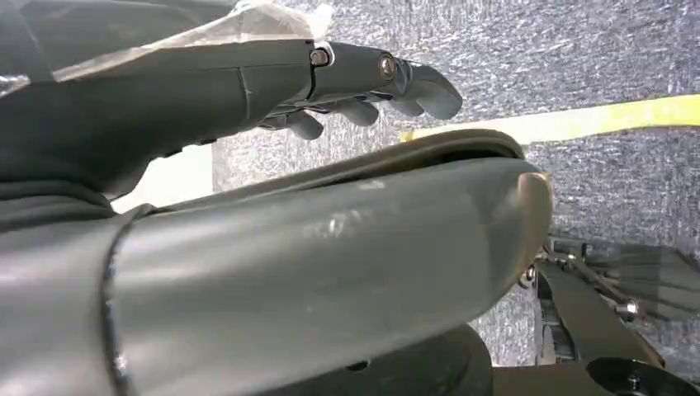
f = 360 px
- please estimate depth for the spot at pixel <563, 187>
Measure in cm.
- 62.8 cm
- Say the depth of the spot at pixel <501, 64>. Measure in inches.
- 27.0 in
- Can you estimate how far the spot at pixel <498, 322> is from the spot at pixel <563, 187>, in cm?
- 30.5 cm
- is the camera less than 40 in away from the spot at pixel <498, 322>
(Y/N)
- Y
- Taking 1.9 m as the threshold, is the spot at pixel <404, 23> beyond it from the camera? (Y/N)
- N
